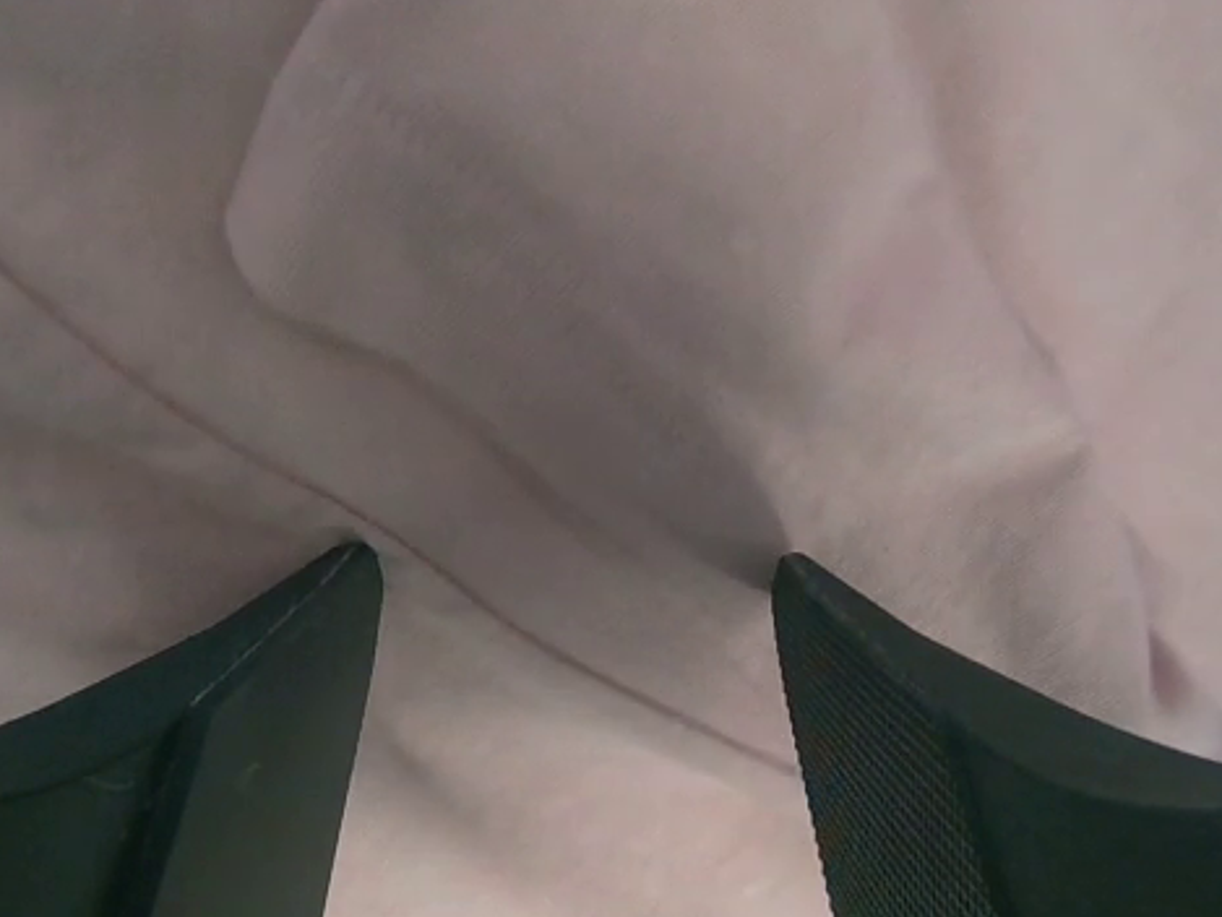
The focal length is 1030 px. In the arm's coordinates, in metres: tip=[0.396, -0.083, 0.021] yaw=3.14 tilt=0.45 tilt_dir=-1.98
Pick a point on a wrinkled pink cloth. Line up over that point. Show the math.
Wrinkled pink cloth: pixel (605, 214)
Going straight down, the gripper lands at: (556, 544)
Gap right in the image ≈ 0.006 m
Gap up in the image ≈ 0.051 m
Image right, in the arm's axes = (cos(yaw), sin(yaw)) = (cos(3.14), sin(3.14)) = (-1.000, 0.002)
Image up, in the arm's axes = (-sin(yaw), cos(yaw)) = (-0.002, -1.000)
Move = gap right × image right + gap up × image up = 0.006 × (-1.000, 0.002) + 0.051 × (-0.002, -1.000) = (-0.006, -0.051) m
New position = tip + move = (0.396, -0.083) + (-0.006, -0.051) = (0.390, -0.134) m
Distance to move = √((-0.006)² + (-0.051)²) = 0.051 m
Lined up already (within 0.02 m)? 0.051 ≥ 0.02, so no
